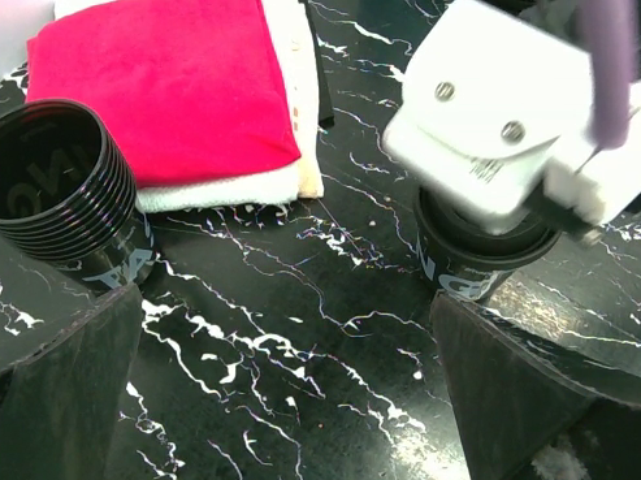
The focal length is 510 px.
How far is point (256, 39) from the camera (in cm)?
44.7
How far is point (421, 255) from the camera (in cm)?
35.3
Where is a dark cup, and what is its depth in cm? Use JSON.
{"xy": [46, 176], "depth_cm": 34.7}
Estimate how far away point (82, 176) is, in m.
0.359
